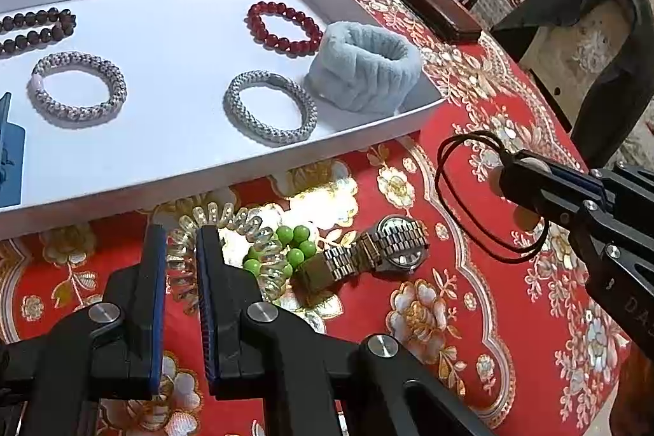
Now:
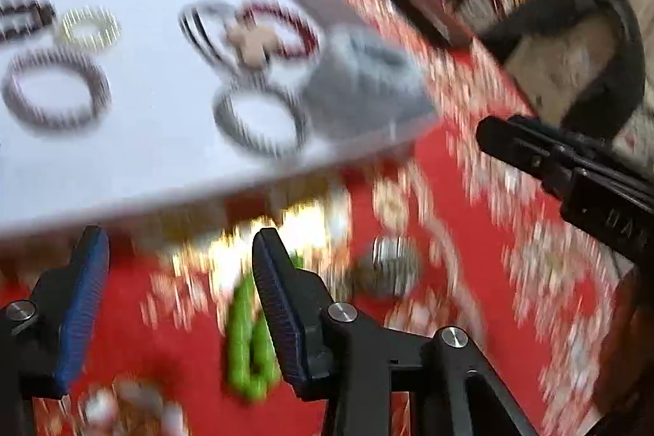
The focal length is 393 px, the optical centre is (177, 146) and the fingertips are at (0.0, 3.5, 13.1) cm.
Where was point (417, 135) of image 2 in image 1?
[421, 121]
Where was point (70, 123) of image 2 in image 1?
[90, 115]
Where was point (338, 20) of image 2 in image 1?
[343, 16]
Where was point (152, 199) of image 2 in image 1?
[166, 183]
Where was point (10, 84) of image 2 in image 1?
[34, 84]
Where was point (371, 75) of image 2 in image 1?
[371, 65]
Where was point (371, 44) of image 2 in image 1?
[369, 36]
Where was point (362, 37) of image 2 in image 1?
[360, 29]
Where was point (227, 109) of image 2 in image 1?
[235, 101]
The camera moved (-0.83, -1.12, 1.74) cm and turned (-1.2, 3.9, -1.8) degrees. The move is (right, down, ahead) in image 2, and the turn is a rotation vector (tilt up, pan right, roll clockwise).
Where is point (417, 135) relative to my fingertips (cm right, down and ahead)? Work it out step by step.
Same point in image 1: (421, 121)
Lens distortion: significant, but it mostly cancels in the depth
Without the rotation = (421, 121) rotated by (1.2, -3.9, 1.8) degrees = (386, 121)
Parallax in x = 386 - 417 = -31 px
Pixels from centre = 386 - 177 = 209 px
Depth = (focal length * move right - pixels from centre * move ahead) / parallax = (393 * (-0.83) - 209 * 1.74) / (-31) = (-326.19 - 363.66) / (-31) = -689.85 / (-31) = 22.3 cm
Right of the camera ~ 15.7 cm
Down from the camera ~ -0.7 cm
From the fingertips = (right, down, depth) - fingertips = (15.7, -0.7, 22.3) - (0.0, 3.5, 13.1) = (15.7, -4.2, 9.2) cm
Between the fingers? no
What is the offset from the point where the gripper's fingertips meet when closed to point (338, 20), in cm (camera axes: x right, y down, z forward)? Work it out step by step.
Same point in image 1: (343, 16)
Lens distortion: too large to triangulate
Depth ~ 30.4 cm
Right of the camera ~ 13.8 cm
Down from the camera ~ -10.7 cm
From the fingertips = (right, down, depth) - fingertips = (13.8, -10.7, 30.4) - (0.0, 3.5, 13.1) = (13.8, -14.2, 17.3) cm
Between the fingers? no
